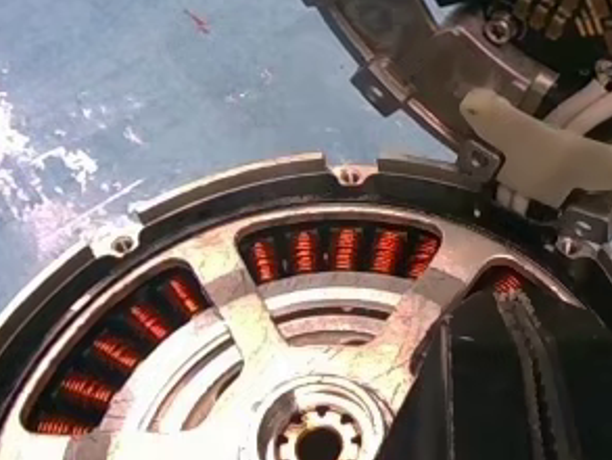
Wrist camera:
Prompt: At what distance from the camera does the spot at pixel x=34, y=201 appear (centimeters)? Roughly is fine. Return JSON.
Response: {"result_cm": 18}

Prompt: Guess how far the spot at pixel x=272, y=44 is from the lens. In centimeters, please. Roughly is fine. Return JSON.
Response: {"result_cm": 20}

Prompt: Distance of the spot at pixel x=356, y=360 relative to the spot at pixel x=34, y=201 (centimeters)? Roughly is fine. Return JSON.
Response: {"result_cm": 10}

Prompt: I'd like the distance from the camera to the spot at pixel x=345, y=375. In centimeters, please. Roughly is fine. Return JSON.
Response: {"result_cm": 11}

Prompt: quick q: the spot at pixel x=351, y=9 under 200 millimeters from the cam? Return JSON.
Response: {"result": true}

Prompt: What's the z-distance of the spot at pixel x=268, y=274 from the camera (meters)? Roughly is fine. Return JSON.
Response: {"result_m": 0.12}

